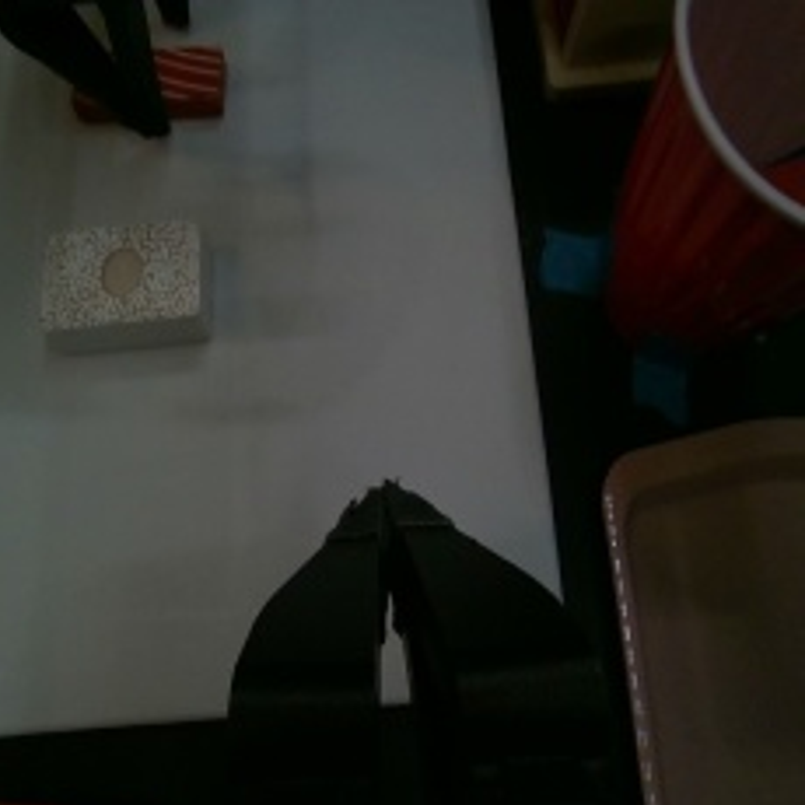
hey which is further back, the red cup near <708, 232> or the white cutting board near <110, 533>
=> white cutting board
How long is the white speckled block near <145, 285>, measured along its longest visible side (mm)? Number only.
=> 68
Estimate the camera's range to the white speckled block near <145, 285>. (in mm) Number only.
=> 233
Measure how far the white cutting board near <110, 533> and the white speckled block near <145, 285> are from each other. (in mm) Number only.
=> 80
